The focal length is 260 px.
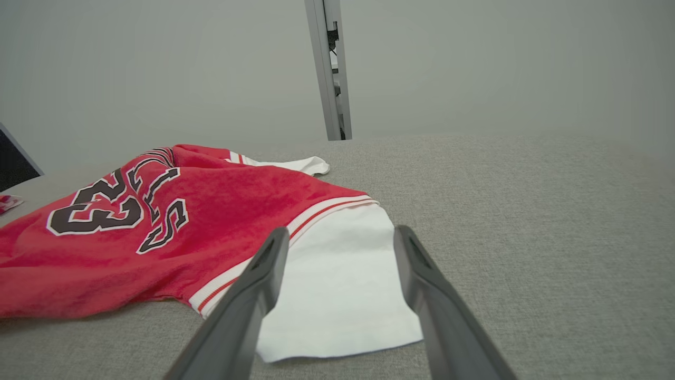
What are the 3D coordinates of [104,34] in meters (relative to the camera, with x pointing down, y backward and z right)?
(-0.405, -0.571, -0.534)

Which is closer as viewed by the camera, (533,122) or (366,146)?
(366,146)

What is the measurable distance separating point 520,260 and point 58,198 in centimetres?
54.2

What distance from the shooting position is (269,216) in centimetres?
21.9

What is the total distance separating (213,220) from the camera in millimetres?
212

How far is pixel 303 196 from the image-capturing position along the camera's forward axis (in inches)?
8.79

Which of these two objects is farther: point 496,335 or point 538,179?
point 538,179

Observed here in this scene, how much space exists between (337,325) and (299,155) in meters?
0.256

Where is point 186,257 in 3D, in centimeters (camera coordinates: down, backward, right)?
(3.5, -18.9, -10.9)

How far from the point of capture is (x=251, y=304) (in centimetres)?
7.1

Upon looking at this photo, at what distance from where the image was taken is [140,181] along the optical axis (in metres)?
0.228

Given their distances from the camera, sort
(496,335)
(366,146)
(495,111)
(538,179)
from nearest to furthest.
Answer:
(496,335)
(538,179)
(366,146)
(495,111)

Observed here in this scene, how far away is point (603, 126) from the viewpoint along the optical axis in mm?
604

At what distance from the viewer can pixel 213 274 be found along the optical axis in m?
0.181

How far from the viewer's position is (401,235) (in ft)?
0.315

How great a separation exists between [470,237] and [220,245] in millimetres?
194

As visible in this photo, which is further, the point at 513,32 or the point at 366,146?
the point at 513,32

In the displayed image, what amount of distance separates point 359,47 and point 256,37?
0.227m

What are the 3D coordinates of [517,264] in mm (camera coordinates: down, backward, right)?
(37, -177, 124)

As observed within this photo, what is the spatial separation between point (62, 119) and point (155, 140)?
0.902ft

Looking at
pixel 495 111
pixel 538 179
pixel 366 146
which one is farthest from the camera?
pixel 495 111

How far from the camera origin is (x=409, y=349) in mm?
142

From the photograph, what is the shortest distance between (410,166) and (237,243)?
20.1 cm
